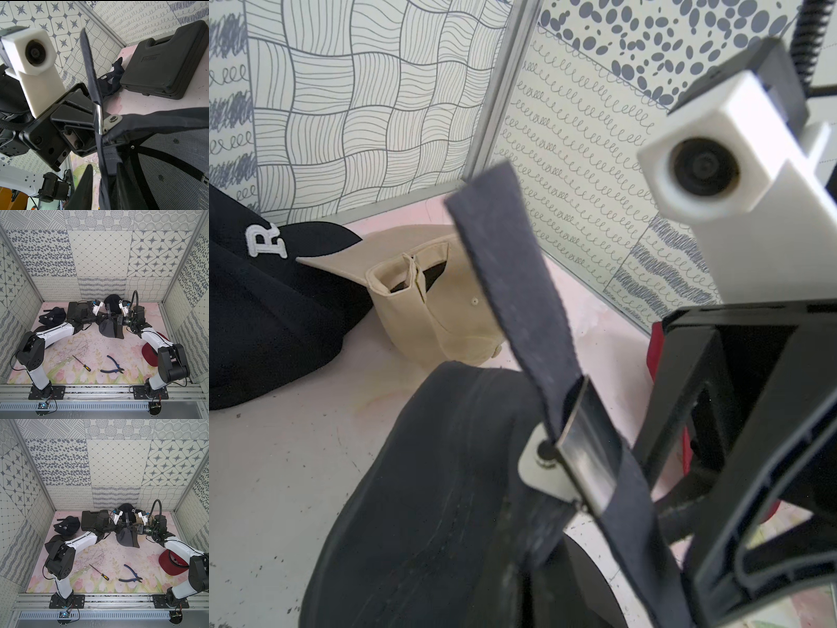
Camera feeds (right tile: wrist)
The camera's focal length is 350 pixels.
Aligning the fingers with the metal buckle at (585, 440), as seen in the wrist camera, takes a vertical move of 3.4 centimetres up.
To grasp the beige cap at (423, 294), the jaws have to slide left.
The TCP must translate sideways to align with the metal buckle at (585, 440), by 1.2 centimetres to the right.
